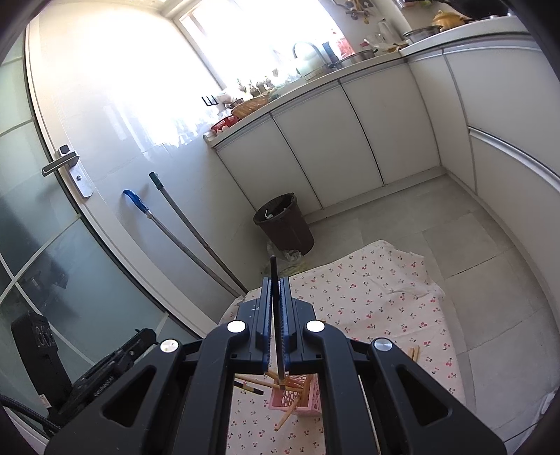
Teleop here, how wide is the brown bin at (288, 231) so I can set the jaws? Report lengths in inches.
8.4 inches.

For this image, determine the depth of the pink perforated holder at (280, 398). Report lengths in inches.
11.7 inches.

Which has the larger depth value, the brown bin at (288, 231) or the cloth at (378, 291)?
The brown bin.

